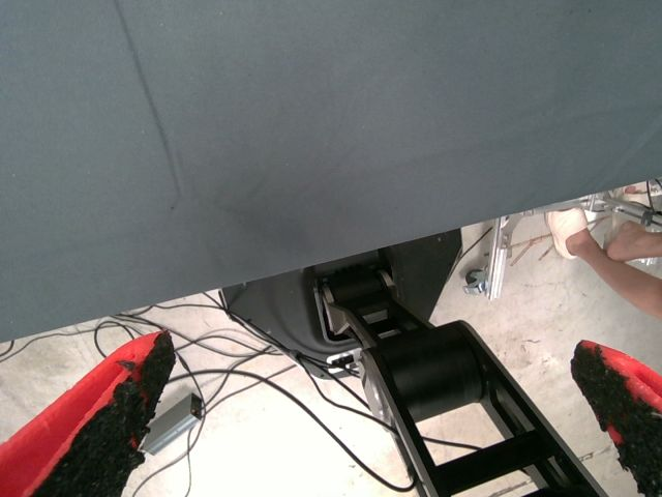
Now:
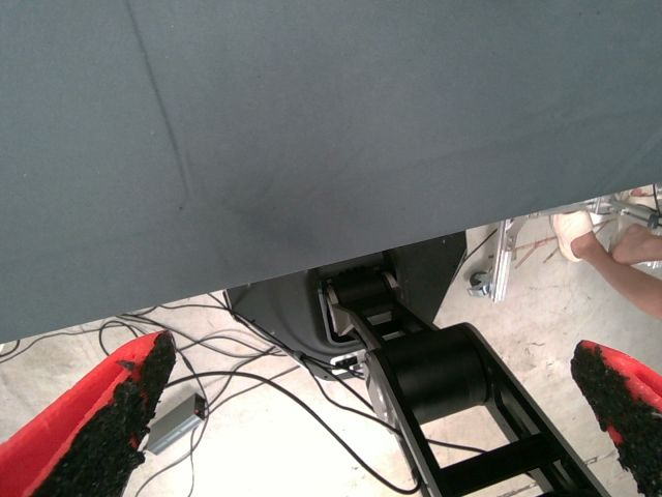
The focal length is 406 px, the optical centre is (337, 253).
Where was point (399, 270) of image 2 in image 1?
[395, 268]
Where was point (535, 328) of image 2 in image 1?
[530, 325]
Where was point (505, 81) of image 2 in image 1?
[497, 79]
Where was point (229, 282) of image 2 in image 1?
[223, 281]
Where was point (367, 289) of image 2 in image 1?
[363, 287]
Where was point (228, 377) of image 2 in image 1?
[224, 376]
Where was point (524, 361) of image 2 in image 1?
[520, 359]
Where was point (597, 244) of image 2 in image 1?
[592, 242]
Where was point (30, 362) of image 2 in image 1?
[24, 363]
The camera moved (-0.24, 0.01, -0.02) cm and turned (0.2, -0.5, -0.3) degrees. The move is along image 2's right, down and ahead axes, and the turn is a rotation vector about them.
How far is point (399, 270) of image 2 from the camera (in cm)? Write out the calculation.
In image 1: (395, 268)
Lens distortion: small
With the camera's turn undone = (395, 268) rotated by (-0.2, 0.5, 0.3) degrees = (399, 270)
Shift in x = 399 − 399 = 0 px, too small to triangulate
Depth by eye ≈ 103.7 cm
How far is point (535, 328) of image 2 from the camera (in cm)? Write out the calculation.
In image 1: (530, 325)
Lens distortion: small
With the camera's turn undone = (530, 325) rotated by (-0.2, 0.5, 0.3) degrees = (534, 328)
Shift in x = 534 − 535 = -1 px, too small to triangulate
Depth by eye ≈ 173.8 cm
